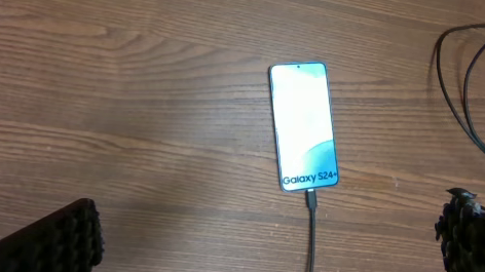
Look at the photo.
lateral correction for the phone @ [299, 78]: right
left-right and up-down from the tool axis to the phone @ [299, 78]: 49 millimetres right / 90 millimetres down
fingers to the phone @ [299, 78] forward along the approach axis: 320 millimetres
